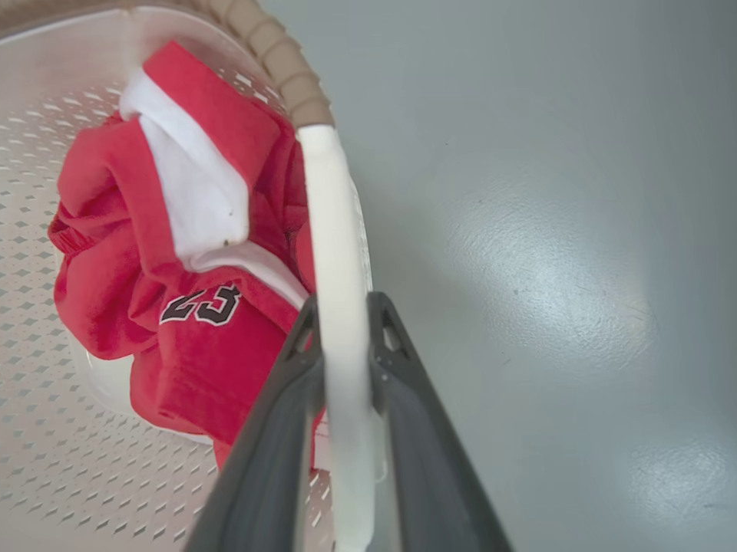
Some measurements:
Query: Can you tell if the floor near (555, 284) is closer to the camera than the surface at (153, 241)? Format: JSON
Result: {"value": false}
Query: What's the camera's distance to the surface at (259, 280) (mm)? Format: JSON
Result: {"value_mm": 148}
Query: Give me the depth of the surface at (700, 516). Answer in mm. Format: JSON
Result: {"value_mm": 207}
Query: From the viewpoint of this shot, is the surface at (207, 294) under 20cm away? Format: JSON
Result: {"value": true}
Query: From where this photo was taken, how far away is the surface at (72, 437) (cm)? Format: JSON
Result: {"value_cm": 22.6}
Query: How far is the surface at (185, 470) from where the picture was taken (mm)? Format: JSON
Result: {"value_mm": 218}
